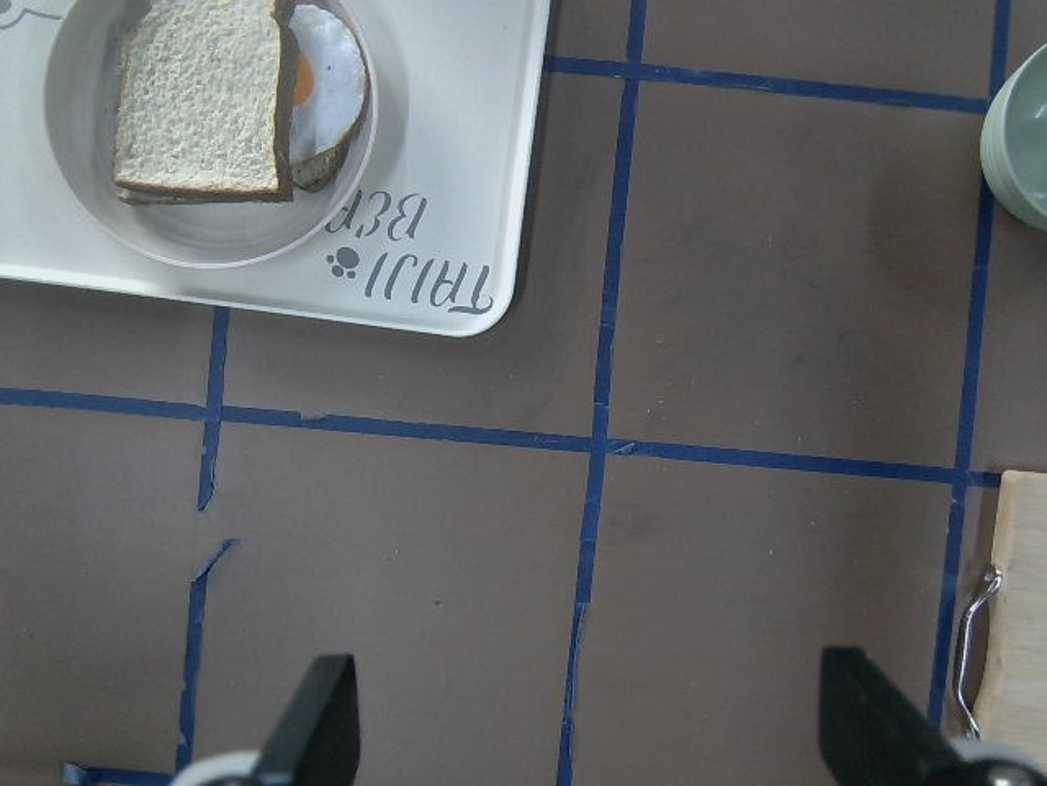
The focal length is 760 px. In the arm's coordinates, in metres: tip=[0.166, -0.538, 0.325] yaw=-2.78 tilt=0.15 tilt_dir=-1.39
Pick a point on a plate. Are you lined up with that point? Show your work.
Plate: pixel (190, 236)
Where the gripper would land: (534, 504)
Offset right in the image ≈ -0.213 m
Offset up in the image ≈ 0.175 m
Image right, in the arm's axes = (cos(yaw), sin(yaw)) = (cos(-2.78), sin(-2.78)) = (-0.935, -0.354)
Image up, in the arm's axes = (-sin(yaw), cos(yaw)) = (0.354, -0.935)
Move = offset right * image right + offset up * image up = -0.213 * (-0.935, -0.354) + 0.175 * (0.354, -0.935) = (0.261, -0.088) m
New position = tip + move = (0.166, -0.538) + (0.261, -0.088) = (0.427, -0.626) m
Length of the move = sqrt(0.261^2 + (-0.088)^2) = 0.275 m
Lined up (within 0.02 m)? 0.275 >= 0.02, so no
